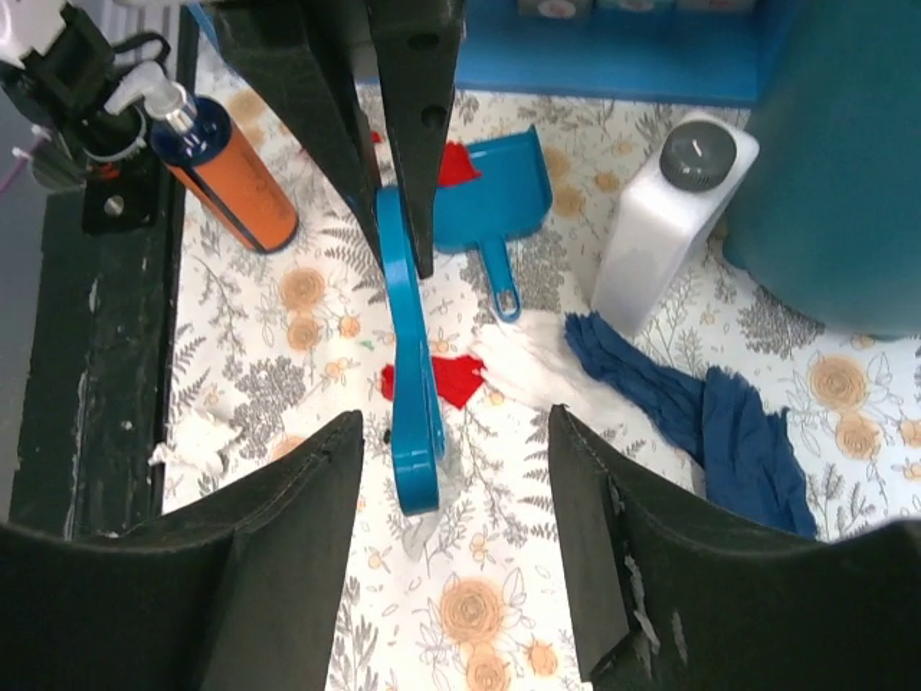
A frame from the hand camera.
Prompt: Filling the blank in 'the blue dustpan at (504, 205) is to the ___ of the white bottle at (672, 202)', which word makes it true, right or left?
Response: left

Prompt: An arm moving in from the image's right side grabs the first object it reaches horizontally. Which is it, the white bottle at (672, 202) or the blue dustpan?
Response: the white bottle

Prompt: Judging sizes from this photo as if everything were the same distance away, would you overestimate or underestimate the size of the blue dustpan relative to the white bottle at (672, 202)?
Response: underestimate

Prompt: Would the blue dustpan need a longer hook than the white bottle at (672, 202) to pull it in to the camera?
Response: yes

